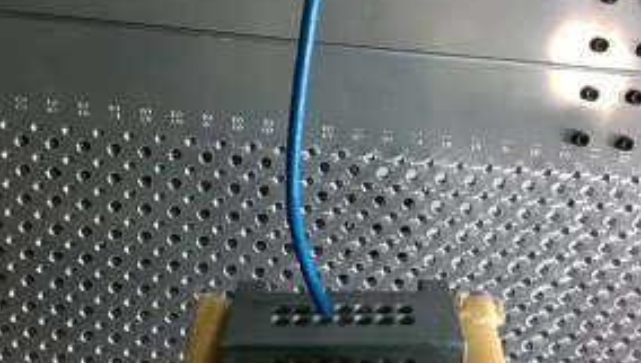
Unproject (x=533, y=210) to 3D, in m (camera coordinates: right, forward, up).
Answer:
(0.149, 0.470, -0.020)

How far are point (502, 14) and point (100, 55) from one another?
10.17 inches

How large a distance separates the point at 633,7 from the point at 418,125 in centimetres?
15.2

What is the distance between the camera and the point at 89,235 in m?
0.48

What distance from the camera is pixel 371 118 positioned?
455 mm

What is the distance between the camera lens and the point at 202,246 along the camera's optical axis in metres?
0.48

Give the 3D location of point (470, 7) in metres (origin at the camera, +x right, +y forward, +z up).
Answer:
(0.095, 0.436, 0.110)

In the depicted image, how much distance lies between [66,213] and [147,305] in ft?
0.28

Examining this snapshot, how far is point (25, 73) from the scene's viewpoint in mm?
451

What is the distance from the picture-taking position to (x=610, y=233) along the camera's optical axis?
473 millimetres

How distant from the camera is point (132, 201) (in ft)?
1.55

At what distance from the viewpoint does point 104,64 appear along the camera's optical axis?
1.471 ft

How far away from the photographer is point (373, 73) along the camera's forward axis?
448 millimetres

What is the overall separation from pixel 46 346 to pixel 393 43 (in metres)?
0.33

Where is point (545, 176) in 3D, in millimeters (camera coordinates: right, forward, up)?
(154, 464, 3)

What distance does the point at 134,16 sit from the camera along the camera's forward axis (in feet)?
1.45

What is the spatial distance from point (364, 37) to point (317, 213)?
0.12 meters

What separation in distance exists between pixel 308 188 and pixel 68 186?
0.16 metres
